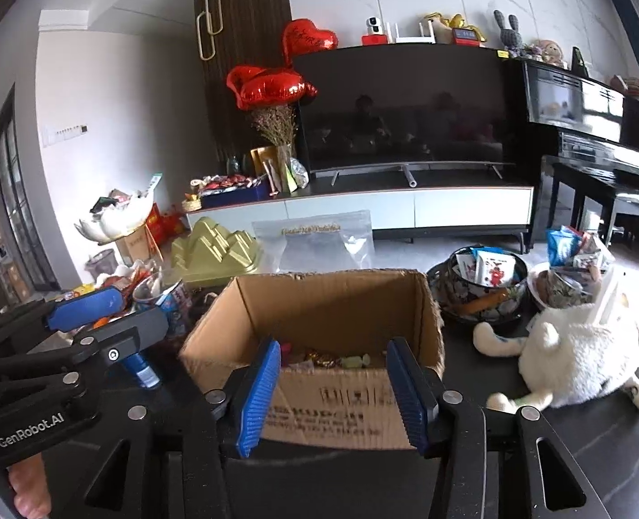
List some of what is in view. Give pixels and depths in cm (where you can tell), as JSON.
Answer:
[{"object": "open cardboard box", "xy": [329, 414], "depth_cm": 21.9}, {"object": "white plush toy", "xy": [577, 355]}]

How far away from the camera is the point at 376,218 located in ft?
4.389

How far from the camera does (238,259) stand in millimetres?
472

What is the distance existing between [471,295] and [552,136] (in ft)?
3.769

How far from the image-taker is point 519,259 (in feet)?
1.308

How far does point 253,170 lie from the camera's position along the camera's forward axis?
162.1 centimetres

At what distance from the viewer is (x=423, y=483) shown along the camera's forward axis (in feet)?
0.664

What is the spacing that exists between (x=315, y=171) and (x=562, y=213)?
67.64 inches

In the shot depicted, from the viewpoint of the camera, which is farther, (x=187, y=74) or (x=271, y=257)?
(x=187, y=74)

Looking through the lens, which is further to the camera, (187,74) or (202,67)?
(187,74)

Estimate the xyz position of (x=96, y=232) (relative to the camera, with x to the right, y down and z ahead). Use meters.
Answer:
(-0.430, -0.056, 0.405)

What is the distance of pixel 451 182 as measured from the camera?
1.245 metres

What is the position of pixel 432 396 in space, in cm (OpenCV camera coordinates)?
(3.5, 4.3, 7.4)

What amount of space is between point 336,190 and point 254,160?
57.6 centimetres

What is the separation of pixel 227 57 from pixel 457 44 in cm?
135.6

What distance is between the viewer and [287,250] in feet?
1.549

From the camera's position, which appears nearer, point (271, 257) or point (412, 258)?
point (271, 257)

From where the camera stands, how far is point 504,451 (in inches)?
2.25
